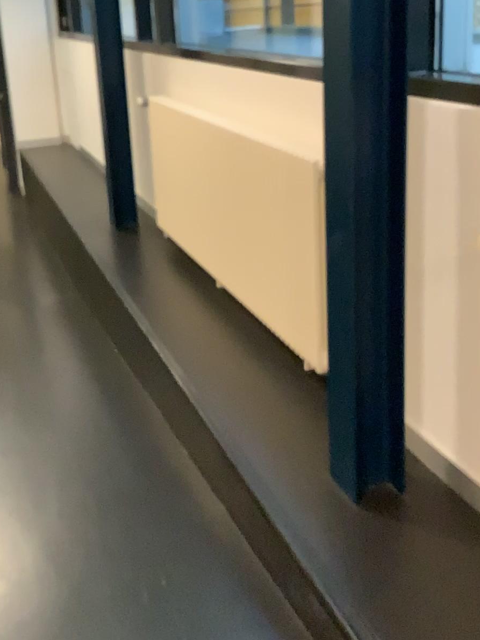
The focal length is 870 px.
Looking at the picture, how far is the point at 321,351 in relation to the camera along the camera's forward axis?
2.72 meters

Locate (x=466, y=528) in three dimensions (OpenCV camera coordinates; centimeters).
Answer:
(58, 53, 233)

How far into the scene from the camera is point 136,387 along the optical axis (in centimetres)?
399

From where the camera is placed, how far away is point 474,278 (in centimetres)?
221

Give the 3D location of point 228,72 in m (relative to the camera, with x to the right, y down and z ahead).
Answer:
(-0.05, -1.08, 3.73)

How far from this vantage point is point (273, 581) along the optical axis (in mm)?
2448

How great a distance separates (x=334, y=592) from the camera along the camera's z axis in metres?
2.13

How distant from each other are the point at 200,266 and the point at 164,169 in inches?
25.0

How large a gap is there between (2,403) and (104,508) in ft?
3.83

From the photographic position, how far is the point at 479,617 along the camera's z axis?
6.62ft

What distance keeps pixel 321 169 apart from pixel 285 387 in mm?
1086

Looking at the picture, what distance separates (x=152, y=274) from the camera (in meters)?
4.38

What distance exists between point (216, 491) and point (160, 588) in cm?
54

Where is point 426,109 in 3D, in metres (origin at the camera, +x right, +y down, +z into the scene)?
(0.49, -0.55, 2.28)

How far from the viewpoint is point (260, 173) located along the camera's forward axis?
3206 mm

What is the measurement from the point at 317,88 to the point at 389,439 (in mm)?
1133

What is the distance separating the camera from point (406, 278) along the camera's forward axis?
2484mm
